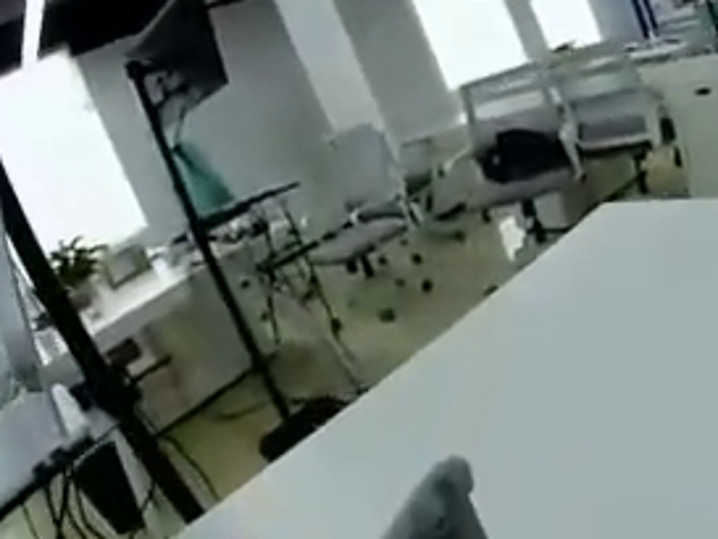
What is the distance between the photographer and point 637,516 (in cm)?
29.8

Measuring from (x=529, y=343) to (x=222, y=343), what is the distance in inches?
101.45

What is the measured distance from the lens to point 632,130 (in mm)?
2324

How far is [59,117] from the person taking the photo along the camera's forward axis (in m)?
4.10

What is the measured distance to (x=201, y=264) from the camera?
2.11m

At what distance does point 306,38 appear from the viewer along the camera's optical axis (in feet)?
14.14

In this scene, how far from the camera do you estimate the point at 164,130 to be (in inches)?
64.43

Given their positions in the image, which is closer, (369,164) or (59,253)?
(59,253)

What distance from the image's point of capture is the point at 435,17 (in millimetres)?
5227

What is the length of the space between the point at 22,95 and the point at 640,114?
175.95 inches

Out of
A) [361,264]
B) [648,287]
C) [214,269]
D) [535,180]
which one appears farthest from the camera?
[361,264]

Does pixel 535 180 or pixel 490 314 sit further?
pixel 535 180

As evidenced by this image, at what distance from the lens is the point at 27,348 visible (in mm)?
506

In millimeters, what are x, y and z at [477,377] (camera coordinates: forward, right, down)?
(549, 120, 108)

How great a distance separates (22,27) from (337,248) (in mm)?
3054

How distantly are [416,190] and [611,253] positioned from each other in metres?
2.96

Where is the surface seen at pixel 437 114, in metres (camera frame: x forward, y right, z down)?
(4.384, 0.635, -1.267)

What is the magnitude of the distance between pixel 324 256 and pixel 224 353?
0.76m

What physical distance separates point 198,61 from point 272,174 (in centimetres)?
335.5

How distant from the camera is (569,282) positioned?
26.31 inches

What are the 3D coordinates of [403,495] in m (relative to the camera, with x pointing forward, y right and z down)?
(0.419, 0.036, 0.180)

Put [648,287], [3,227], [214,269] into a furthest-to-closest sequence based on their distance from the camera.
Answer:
[214,269], [648,287], [3,227]

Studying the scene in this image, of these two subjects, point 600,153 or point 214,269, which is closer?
point 214,269
